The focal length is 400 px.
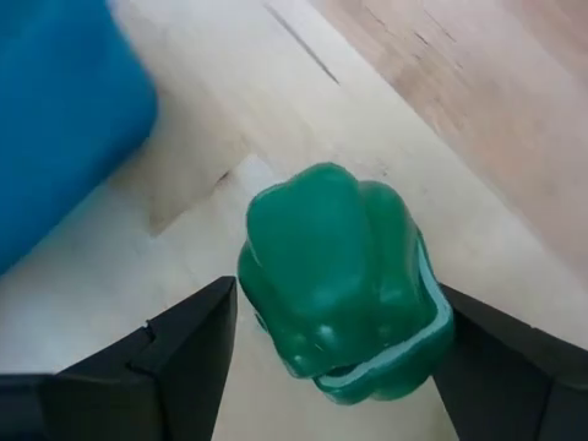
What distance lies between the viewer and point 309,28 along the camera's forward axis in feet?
0.469

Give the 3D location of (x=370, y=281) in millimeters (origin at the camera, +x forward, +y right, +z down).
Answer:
(79, 15, 12)

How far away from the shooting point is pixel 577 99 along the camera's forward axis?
13.7 centimetres

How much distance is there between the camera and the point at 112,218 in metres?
0.137

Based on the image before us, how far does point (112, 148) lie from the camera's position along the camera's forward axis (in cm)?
12.3

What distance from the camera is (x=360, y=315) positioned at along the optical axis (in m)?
0.077

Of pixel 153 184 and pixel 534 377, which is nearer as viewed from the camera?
pixel 534 377

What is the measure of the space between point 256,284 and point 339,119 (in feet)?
0.246

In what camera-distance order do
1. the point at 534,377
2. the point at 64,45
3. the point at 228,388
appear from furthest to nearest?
the point at 228,388 → the point at 64,45 → the point at 534,377

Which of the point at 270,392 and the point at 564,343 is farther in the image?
the point at 270,392

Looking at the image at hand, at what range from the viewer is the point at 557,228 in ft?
0.435

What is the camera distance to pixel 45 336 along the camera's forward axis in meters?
0.133

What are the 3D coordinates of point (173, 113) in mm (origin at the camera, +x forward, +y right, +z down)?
(142, -43, -38)

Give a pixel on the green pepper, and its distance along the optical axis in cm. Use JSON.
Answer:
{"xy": [343, 276], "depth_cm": 7.9}

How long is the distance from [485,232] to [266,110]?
85 millimetres

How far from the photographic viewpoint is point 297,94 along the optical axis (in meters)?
0.140

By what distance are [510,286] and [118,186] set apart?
0.450 ft

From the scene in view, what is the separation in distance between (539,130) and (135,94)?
0.435ft
